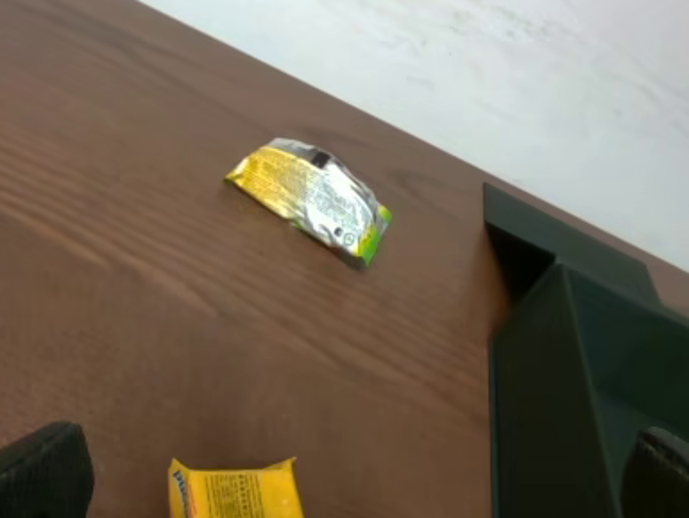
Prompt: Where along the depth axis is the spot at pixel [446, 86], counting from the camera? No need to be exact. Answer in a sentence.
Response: From where the picture was taken, the spot at pixel [446, 86] is about 60cm away.

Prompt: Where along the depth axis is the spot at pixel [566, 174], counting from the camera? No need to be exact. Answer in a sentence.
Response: From where the picture was taken, the spot at pixel [566, 174] is about 63cm away.

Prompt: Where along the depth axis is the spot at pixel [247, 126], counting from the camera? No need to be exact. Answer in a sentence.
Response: From where the picture was taken, the spot at pixel [247, 126] is about 49cm away.

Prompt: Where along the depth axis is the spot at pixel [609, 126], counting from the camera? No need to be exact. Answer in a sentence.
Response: From where the picture was taken, the spot at pixel [609, 126] is about 60cm away.

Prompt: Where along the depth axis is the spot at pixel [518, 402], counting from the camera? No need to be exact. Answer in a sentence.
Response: From where the picture was taken, the spot at pixel [518, 402] is about 34cm away.

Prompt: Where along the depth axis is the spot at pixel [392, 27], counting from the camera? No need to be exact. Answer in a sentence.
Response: From where the picture was taken, the spot at pixel [392, 27] is about 58cm away.

